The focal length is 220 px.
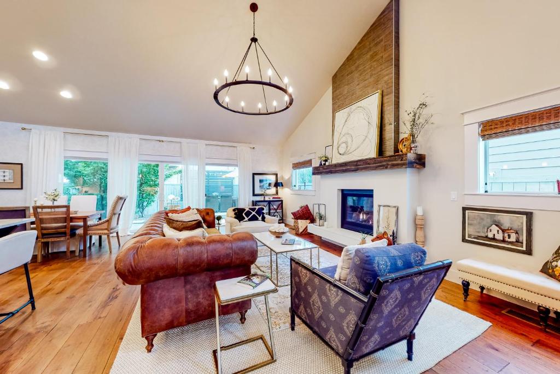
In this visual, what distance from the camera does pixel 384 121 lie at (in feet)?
12.0

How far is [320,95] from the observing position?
5391mm

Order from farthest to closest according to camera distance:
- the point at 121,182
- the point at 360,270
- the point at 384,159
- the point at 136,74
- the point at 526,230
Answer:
the point at 121,182
the point at 136,74
the point at 384,159
the point at 526,230
the point at 360,270

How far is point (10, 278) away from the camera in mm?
2881

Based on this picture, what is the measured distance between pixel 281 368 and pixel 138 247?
1.30 m

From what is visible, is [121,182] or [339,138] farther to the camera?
[121,182]

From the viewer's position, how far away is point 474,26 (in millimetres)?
2635

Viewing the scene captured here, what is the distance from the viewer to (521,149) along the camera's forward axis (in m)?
2.39

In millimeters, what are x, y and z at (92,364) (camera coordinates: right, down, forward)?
(-1310, 1243, 1537)

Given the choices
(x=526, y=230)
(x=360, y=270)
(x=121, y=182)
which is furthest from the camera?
(x=121, y=182)

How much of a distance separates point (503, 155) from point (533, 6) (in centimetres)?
149

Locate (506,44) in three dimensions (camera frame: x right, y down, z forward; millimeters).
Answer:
(2464, -1550, 2395)

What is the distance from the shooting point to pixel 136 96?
177 inches

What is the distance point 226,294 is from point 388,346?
1.12m

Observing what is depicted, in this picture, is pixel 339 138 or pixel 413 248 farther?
pixel 339 138

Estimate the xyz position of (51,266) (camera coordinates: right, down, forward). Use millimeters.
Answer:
(-3477, 1205, 3338)

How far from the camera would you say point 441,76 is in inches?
117

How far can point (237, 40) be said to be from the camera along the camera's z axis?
377 centimetres

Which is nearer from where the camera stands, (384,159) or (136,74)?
(384,159)

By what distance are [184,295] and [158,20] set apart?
150 inches

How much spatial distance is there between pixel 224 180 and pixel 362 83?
4.61m

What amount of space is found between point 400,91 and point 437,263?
315 cm

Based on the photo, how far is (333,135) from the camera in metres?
4.69
